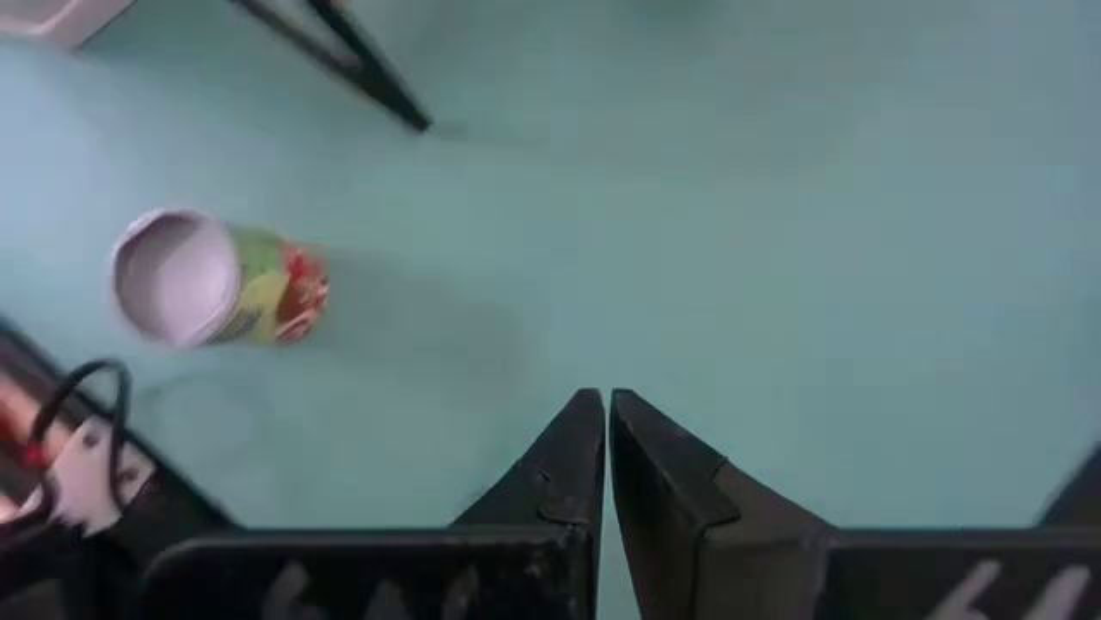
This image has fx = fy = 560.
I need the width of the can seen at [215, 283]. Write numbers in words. Six centimetres.
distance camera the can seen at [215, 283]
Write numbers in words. Twenty-five centimetres.
